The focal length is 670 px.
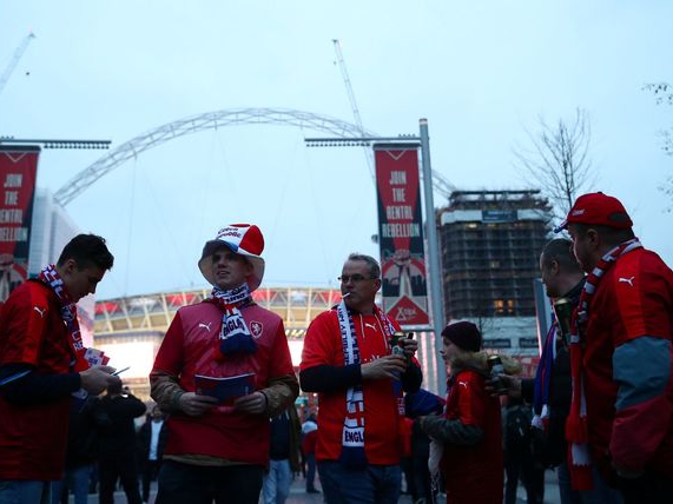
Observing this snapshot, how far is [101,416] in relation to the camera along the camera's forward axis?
7.23m

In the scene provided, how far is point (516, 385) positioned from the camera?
4.84 m

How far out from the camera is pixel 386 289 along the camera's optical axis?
1631 centimetres

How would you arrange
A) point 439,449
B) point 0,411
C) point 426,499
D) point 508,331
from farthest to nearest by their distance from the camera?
1. point 508,331
2. point 426,499
3. point 439,449
4. point 0,411

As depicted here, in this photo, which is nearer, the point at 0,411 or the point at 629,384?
the point at 629,384

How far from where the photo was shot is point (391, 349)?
4.34 metres

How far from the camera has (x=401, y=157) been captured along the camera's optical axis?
1726 centimetres

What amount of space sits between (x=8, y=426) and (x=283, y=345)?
1.60 meters

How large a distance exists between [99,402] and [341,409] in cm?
454

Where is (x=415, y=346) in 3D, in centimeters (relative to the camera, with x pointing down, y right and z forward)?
(61, 50, 429)

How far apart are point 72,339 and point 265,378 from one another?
4.41 ft

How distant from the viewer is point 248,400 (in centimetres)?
343

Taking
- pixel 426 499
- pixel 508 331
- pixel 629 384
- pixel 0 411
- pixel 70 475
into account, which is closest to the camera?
pixel 629 384

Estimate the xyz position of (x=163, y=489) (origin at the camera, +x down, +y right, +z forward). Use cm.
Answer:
(122, -89, 342)

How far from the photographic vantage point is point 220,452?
3.40 m

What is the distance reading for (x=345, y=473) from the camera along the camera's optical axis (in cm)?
405

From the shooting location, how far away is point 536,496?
9247 mm

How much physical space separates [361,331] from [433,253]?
13.4m

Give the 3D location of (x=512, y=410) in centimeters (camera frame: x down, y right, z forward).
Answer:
(233, 258, 993)

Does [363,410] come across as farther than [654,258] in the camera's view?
Yes

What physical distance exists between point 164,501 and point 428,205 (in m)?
15.0

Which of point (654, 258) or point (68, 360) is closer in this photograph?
point (654, 258)

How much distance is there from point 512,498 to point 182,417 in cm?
737
